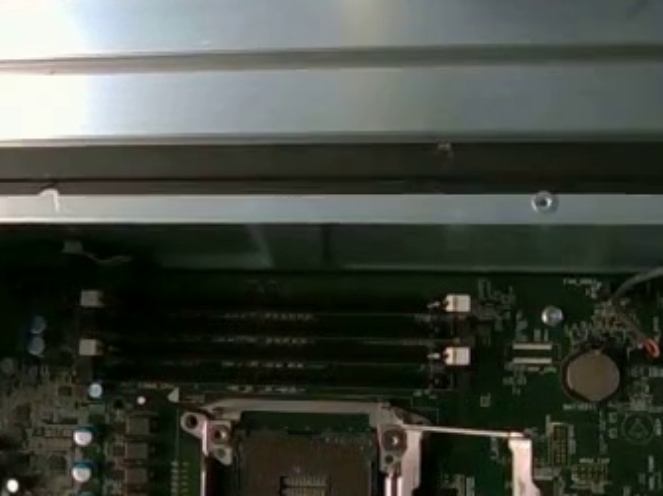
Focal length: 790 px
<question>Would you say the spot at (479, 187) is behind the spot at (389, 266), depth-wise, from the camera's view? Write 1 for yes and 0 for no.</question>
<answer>0</answer>
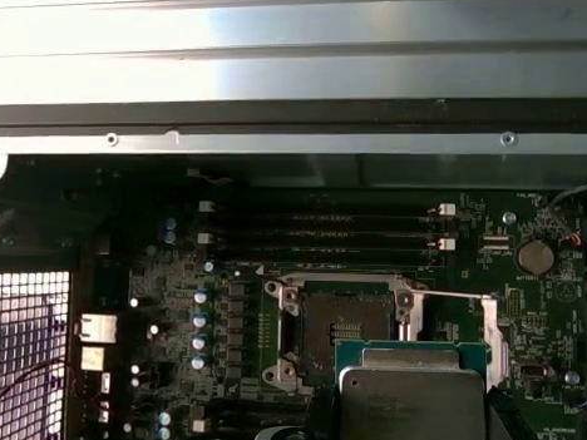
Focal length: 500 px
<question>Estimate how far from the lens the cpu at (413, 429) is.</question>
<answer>13.5cm</answer>
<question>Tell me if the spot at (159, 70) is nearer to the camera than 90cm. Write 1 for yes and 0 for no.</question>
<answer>1</answer>
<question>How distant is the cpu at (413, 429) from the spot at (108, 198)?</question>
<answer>21.7cm</answer>
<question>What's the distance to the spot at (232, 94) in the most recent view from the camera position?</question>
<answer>34.3cm</answer>
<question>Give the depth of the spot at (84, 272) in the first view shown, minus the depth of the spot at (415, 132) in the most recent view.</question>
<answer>15.7cm</answer>
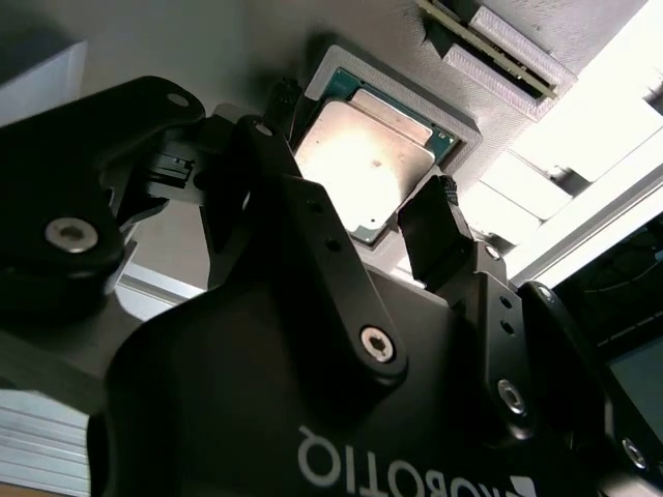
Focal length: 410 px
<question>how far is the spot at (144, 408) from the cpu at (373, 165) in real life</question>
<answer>10.8cm</answer>
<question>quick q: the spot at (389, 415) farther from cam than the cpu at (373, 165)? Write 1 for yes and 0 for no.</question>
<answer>0</answer>
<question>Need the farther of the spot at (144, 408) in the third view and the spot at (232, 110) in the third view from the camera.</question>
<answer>the spot at (232, 110) in the third view</answer>
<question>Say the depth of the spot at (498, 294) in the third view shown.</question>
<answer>10.5cm</answer>
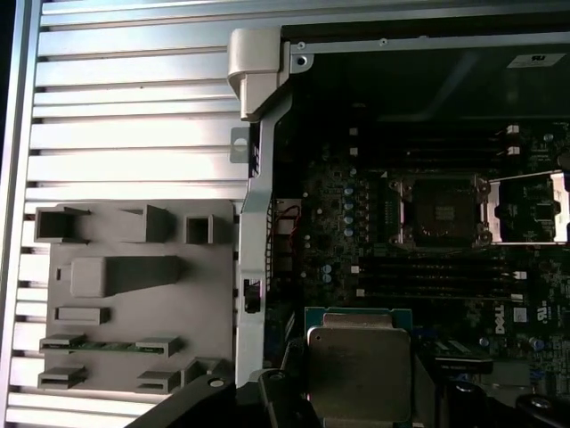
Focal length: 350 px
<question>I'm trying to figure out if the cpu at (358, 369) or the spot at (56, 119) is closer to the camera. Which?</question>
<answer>the cpu at (358, 369)</answer>
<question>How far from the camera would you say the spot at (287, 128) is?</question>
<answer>28.3cm</answer>
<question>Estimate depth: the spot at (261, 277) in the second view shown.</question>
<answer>31.7cm</answer>
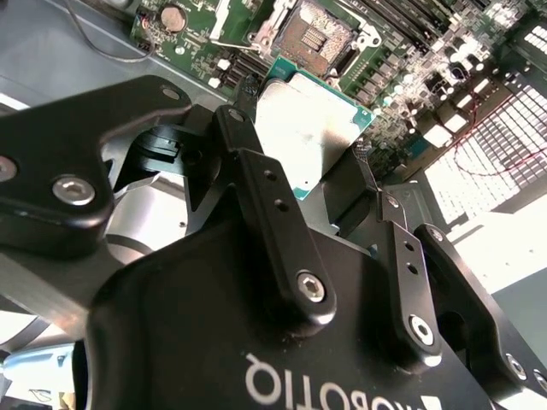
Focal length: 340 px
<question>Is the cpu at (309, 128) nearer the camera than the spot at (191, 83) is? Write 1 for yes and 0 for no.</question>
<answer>1</answer>
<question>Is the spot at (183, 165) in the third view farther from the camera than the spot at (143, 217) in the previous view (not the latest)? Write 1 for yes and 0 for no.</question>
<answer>0</answer>
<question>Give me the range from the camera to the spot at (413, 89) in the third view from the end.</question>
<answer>12.9cm</answer>
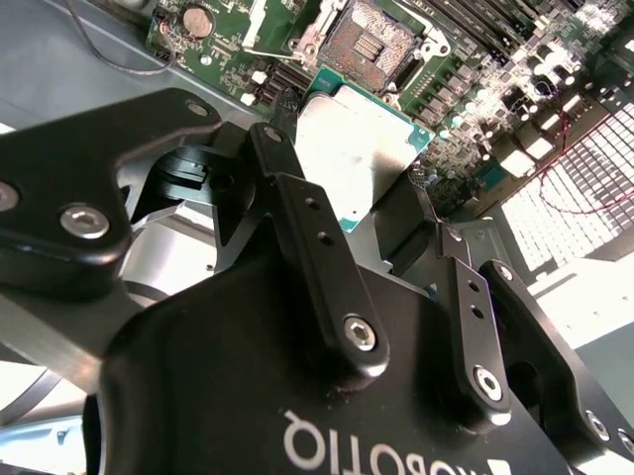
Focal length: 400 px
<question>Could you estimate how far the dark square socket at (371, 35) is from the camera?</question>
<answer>27.7cm</answer>
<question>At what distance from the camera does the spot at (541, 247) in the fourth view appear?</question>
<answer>32.5cm</answer>
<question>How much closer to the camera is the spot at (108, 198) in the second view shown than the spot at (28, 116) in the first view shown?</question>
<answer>6.9cm</answer>
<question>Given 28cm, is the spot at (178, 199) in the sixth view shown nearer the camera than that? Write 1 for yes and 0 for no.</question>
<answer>1</answer>
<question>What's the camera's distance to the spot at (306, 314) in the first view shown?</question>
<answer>32.3cm</answer>
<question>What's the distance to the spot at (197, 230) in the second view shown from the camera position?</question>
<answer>31.5cm</answer>
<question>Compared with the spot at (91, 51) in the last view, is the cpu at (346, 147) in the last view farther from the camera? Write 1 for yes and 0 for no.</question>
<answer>0</answer>
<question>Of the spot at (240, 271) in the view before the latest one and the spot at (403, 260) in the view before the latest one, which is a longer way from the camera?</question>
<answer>the spot at (403, 260) in the view before the latest one</answer>
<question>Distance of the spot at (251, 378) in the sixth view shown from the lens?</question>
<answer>6.3cm</answer>
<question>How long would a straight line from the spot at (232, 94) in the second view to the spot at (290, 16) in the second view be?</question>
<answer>6.7cm</answer>
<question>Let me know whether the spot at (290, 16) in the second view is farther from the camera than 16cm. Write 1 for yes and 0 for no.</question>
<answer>1</answer>
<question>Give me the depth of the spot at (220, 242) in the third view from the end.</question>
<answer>37.4cm</answer>
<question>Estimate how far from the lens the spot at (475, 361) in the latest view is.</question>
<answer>8.1cm</answer>
